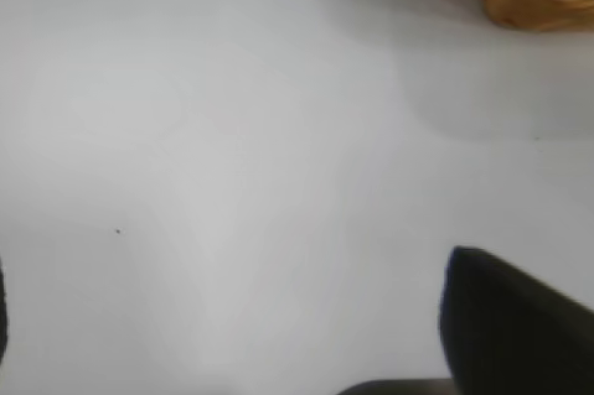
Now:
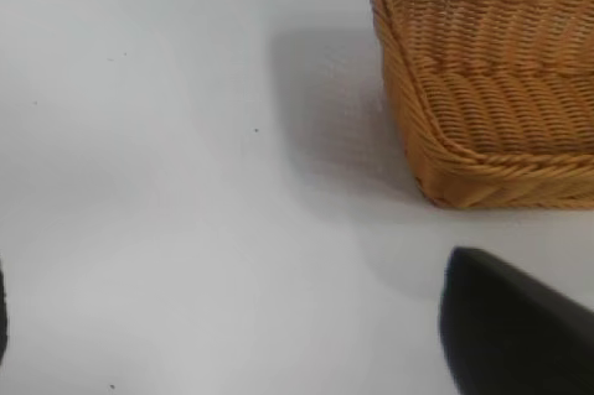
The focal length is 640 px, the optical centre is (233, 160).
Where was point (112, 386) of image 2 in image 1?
[117, 231]
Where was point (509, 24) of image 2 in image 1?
out of view
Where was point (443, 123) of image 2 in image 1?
out of view
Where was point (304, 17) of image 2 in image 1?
out of view
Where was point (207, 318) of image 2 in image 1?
[223, 161]
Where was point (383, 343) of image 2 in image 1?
[418, 192]
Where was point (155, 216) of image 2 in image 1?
[163, 33]
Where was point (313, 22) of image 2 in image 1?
out of view
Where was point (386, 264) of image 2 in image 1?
[431, 99]
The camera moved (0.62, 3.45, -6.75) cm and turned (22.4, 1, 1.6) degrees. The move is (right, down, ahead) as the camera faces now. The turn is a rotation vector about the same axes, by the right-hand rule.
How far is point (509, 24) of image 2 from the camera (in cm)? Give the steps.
Match in image 1: out of view, so can't triangulate
Depth by eye ≈ 50.8 cm
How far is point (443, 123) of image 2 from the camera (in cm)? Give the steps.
Match in image 1: out of view, so can't triangulate
Depth by eye ≈ 48.1 cm
